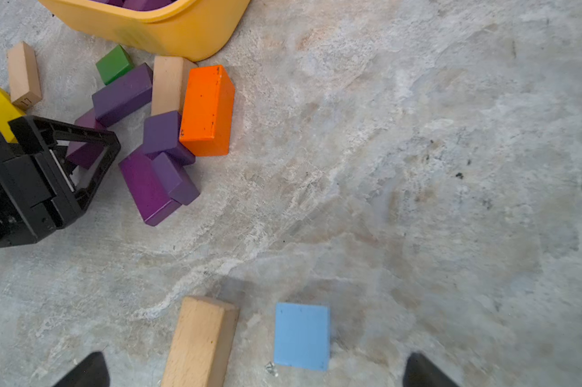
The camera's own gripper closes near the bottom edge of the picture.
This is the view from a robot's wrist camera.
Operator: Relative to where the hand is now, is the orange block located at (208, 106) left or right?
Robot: Left.
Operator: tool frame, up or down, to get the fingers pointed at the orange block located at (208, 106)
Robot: Up.
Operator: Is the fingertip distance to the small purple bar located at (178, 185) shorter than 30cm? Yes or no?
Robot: Yes.
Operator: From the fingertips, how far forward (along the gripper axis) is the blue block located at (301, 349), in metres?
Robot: About 0.065m.
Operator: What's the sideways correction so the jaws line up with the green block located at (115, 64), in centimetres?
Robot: Left 15.3cm.
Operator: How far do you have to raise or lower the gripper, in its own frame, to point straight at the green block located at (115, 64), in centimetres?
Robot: Up 6.3cm.
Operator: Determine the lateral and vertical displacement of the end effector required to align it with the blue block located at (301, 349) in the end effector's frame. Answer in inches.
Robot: Right 0.9in / down 2.9in.
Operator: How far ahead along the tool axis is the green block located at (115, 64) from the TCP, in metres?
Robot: About 0.272m.
